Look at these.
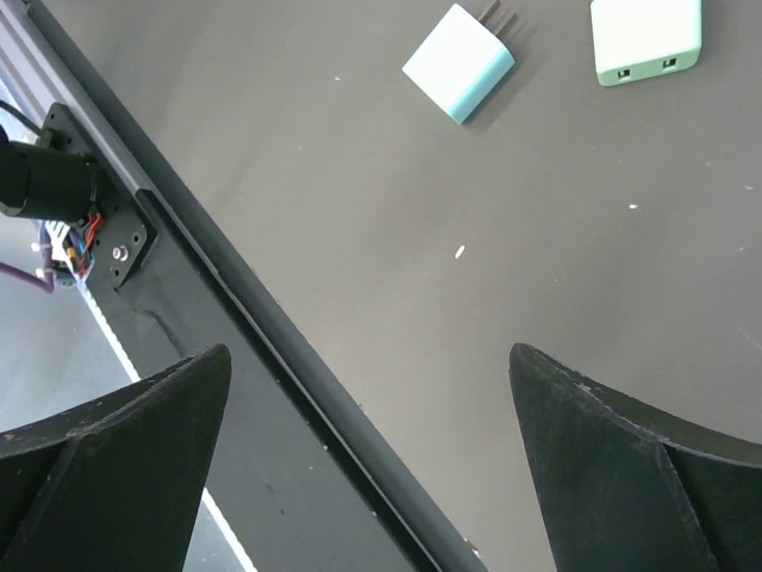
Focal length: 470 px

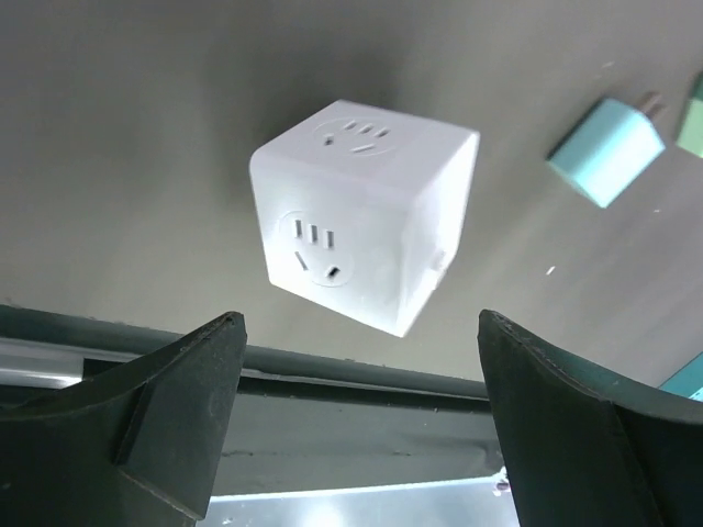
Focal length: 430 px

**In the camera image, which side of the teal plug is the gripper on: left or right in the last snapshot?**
Left.

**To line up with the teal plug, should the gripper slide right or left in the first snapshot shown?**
Right.

